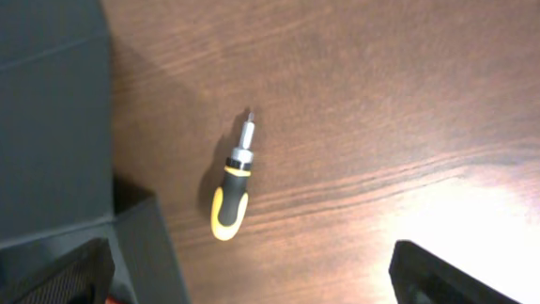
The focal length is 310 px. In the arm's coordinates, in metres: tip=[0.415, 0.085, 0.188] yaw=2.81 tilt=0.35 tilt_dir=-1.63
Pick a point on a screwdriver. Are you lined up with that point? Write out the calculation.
Screwdriver: pixel (231, 198)
Spot straight below the gripper: (272, 162)
Offset right in the image: about -0.035 m
Offset up in the image: about -0.029 m
Image right, in the arm's axes = (cos(yaw), sin(yaw)) = (cos(2.81), sin(2.81)) = (-0.946, 0.326)
Image up, in the arm's axes = (-sin(yaw), cos(yaw)) = (-0.326, -0.946)
Move = offset right * image right + offset up * image up = -0.035 * (-0.946, 0.326) + (-0.029) * (-0.326, -0.946) = (0.043, 0.016) m
Target = tip + move = (0.415, 0.085) + (0.043, 0.016) = (0.458, 0.101) m
Distance to move = sqrt(0.043^2 + 0.016^2) = 0.046 m
Lined up (within 0.02 m)? 0.046 >= 0.02, so no
